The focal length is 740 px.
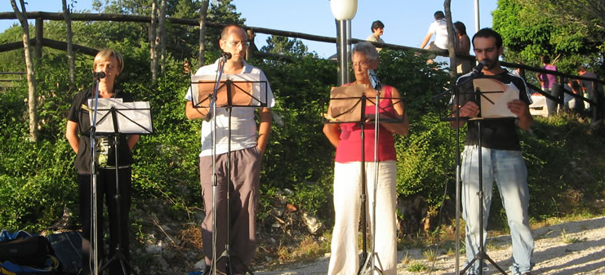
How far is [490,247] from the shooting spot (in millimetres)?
8303

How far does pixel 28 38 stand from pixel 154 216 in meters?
2.97

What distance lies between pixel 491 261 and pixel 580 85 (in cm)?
1192

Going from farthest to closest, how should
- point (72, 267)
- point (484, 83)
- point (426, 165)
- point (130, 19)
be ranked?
1. point (130, 19)
2. point (426, 165)
3. point (72, 267)
4. point (484, 83)

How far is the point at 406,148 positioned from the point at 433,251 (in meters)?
2.38

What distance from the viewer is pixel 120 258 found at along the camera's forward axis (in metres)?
6.32

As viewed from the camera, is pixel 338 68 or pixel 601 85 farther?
pixel 601 85

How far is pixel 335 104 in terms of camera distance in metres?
5.40

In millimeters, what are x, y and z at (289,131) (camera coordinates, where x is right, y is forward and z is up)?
(-181, 10255, 79)

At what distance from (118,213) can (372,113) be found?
244 cm

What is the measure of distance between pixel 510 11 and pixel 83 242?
16506mm

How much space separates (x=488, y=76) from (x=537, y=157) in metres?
7.14

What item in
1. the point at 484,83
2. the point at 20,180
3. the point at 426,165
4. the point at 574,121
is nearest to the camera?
the point at 484,83

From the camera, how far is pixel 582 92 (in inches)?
636

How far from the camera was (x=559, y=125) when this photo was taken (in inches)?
582

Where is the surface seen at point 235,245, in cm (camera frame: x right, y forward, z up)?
(-58, 639, -93)

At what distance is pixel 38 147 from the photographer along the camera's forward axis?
30.6ft

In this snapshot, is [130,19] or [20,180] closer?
[20,180]

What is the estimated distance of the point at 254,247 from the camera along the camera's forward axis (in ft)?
20.9

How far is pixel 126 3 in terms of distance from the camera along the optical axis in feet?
158

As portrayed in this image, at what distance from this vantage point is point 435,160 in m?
10.0

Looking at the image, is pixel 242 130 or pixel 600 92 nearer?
pixel 242 130

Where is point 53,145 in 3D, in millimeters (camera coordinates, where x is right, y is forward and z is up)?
(-3143, 9349, -103)
